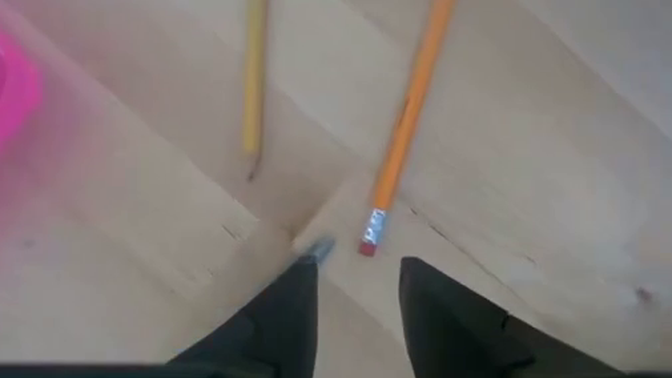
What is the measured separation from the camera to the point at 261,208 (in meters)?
0.180

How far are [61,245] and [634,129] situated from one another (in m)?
0.249

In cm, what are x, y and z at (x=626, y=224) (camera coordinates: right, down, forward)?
(12.3, 1.5, 18.4)

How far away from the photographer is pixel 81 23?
0.180m

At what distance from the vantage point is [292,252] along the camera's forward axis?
0.180 meters

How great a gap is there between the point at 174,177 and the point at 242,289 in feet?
0.183

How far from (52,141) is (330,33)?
0.128m

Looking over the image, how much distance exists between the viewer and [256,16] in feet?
0.601

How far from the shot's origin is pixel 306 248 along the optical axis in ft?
0.591

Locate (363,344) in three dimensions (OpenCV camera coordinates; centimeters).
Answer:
(1.2, 6.6, 17.9)

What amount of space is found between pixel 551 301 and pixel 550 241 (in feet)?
0.083

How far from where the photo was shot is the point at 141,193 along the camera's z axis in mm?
179

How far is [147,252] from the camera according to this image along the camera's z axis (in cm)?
17.8

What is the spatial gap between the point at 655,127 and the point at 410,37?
0.364ft

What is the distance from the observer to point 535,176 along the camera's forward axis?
0.184m

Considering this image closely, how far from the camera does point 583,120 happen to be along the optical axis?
0.609 feet

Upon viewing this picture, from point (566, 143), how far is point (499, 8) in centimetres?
6.4

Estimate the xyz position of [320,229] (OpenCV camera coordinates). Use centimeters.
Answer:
(-0.7, 1.7, 18.1)
